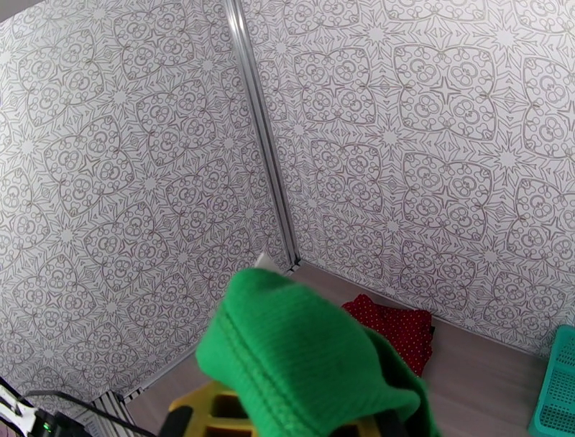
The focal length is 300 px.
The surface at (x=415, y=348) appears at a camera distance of 54 centimeters.
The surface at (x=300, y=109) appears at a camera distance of 69 centimeters.
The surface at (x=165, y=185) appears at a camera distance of 65 centimeters.
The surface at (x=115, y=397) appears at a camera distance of 61 centimeters.
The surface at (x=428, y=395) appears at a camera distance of 49 centimeters.
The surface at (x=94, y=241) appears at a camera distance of 56 centimeters.
